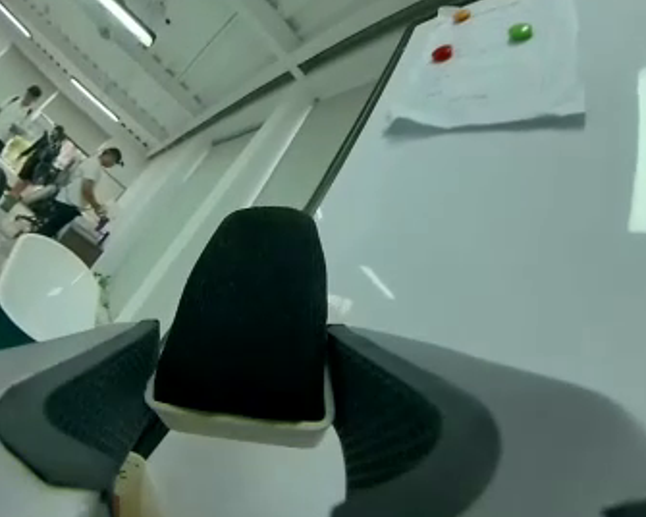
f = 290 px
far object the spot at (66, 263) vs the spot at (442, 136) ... The spot at (66, 263).
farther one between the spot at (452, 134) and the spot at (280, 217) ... The spot at (452, 134).
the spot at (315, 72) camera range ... 1.705 m.
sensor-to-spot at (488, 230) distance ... 0.191 m.
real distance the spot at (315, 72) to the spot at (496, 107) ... 1.846 m.
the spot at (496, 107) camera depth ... 0.232 m.
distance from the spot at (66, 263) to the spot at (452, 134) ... 2.154 m.
